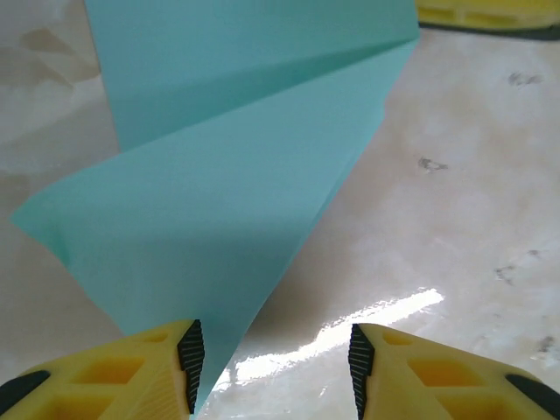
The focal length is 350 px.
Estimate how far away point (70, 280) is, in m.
0.115
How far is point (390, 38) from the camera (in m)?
0.129
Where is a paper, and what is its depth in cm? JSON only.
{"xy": [248, 102], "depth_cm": 12.2}
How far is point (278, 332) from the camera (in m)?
0.127
